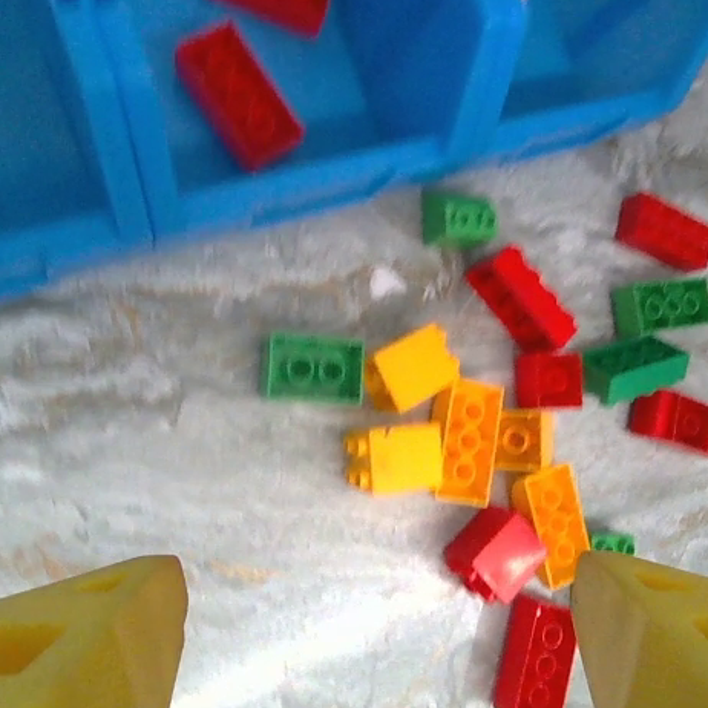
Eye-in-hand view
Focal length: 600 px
<question>Which direction, left or right as seen in the image, should the green lego located at (659, 305) be nudged to get it farther from the red lego located at (219, 72)?
a) left b) right</question>
<answer>b</answer>
<question>If one person said the red lego located at (219, 72) is left of the green lego located at (659, 305) and another said the green lego located at (659, 305) is left of the red lego located at (219, 72), which claim would be right, the first claim or the second claim?
a) the first claim b) the second claim</question>
<answer>a</answer>
<question>If the picture were mirrored top-to-bottom, would the red lego located at (219, 72) then sit nearer the bottom edge than the green lego located at (659, 305)?
a) no b) yes</question>
<answer>b</answer>
